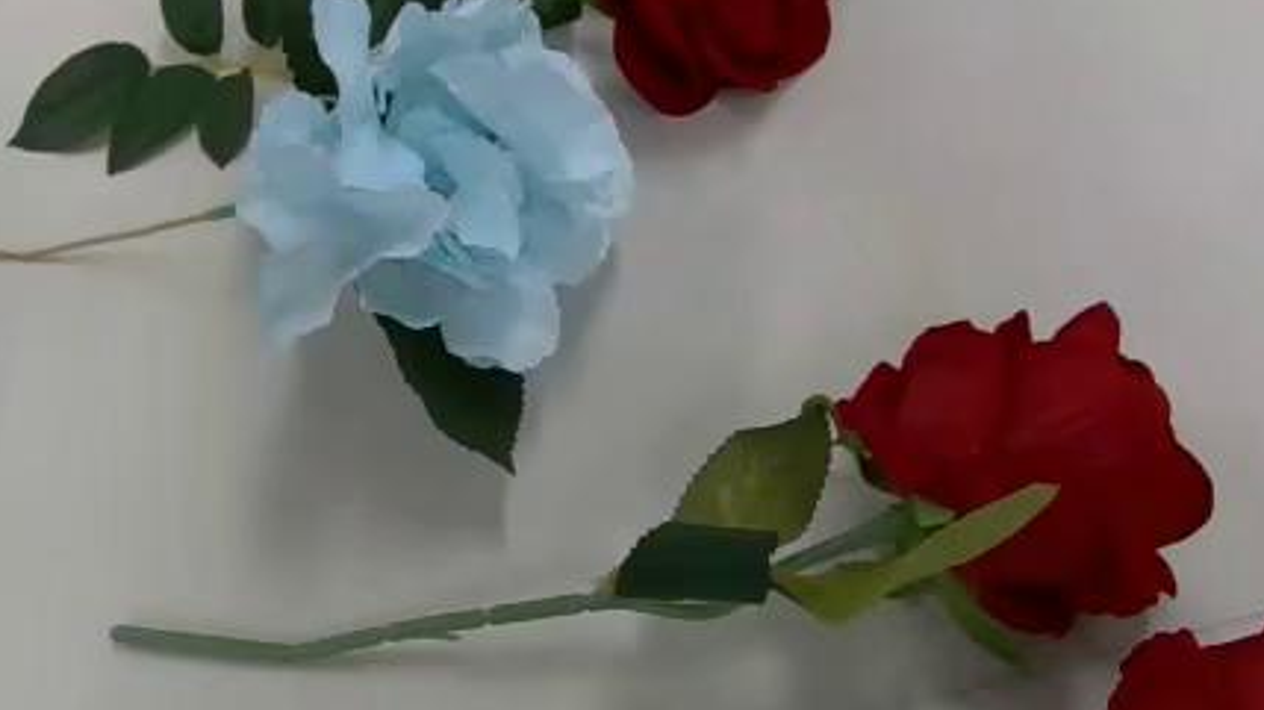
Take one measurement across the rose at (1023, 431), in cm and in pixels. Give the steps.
Real size ≈ 7.8 cm
Opposite edges: (948, 325), (1147, 607)
Size in pixels = √((1147 − 948)² + (607 − 325)²) = 345 px
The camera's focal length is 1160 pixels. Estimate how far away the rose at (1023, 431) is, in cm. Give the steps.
Depth = focal length × real size ÷ size in pixels = 1160 × 7.8 ÷ 345 = 26.2 cm
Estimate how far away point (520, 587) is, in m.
0.34
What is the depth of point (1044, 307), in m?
0.34
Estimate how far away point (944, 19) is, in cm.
41.5
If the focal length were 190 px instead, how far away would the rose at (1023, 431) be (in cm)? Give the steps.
Depth = focal length × real size ÷ size in pixels = 190 × 7.8 ÷ 345 = 4.3 cm
